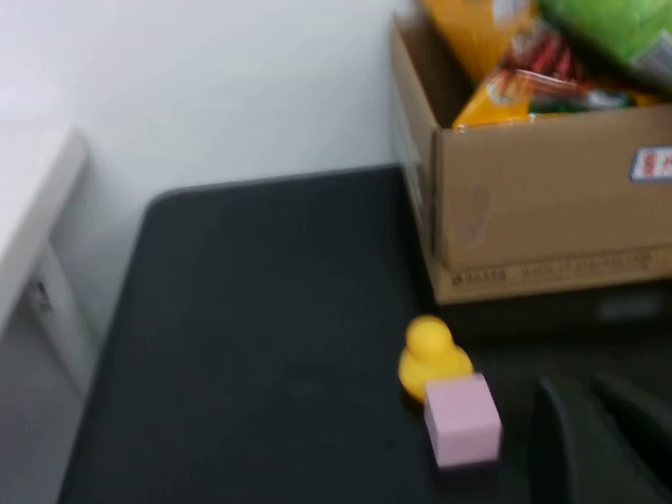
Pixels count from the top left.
[request] If you stretched a string from point (74, 80) straight to the pink cube near (462, 420), how long would it be?
[reply] Somewhere around 458 mm.
[request] hey which is further back, point (253, 328) or the pink cube near (462, 420)
[reply] I'd go with point (253, 328).
[request] How far is point (267, 292) away from point (138, 195)?
[reply] It's about 231 mm.
[request] Depth of point (138, 195) minus depth of point (172, 450)?
[reply] by 264 mm
